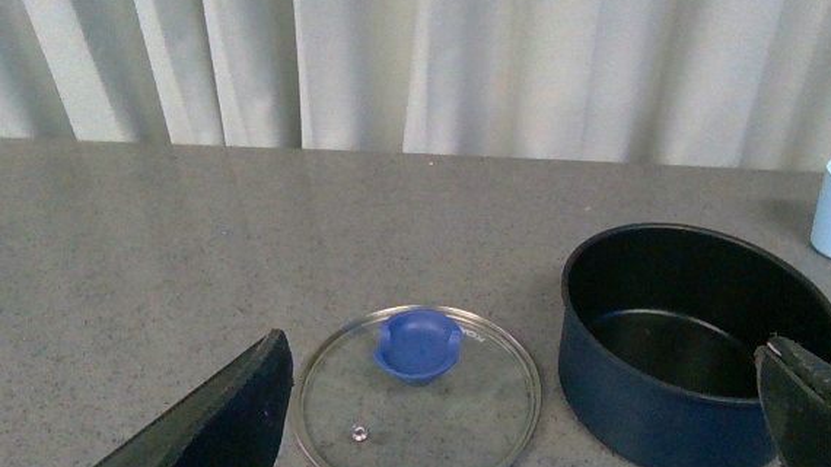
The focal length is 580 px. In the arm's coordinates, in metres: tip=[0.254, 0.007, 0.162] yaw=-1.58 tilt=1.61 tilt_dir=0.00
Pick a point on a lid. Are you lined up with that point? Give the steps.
Lid: at (400, 441)
Going straight down, the gripper lands: below the image
Error right in the image ~ -0.044 m
Error up in the image ~ 0.186 m
Image right, in the arm's axes = (cos(yaw), sin(yaw)) = (cos(-1.58), sin(-1.58)) = (-0.009, -1.000)
Image up, in the arm's axes = (-sin(yaw), cos(yaw)) = (1.000, -0.009)
Move = error right * image right + error up * image up = -0.044 * (-0.009, -1.000) + 0.186 * (1.000, -0.009) = (0.186, 0.042) m
Goal = tip + move = (0.254, 0.007) + (0.186, 0.042) = (0.440, 0.049) m
Distance to move = sqrt(0.186**2 + 0.042**2) = 0.191 m
Lined up (within 0.02 m)? 0.191 >= 0.02, so no
